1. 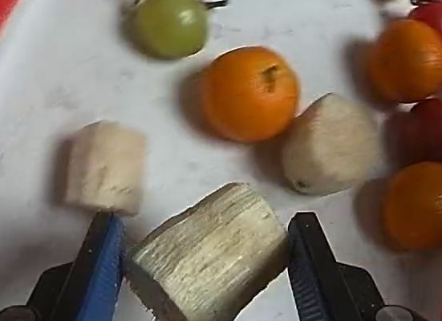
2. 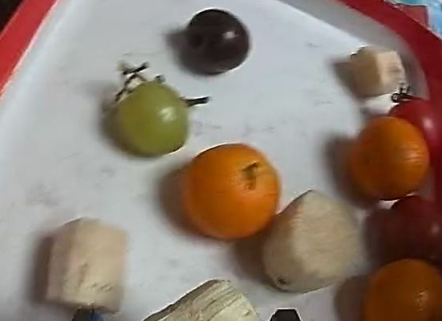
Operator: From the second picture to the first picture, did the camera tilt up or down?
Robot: down
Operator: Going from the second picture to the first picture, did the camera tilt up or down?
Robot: down
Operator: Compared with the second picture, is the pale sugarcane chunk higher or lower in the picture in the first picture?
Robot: higher
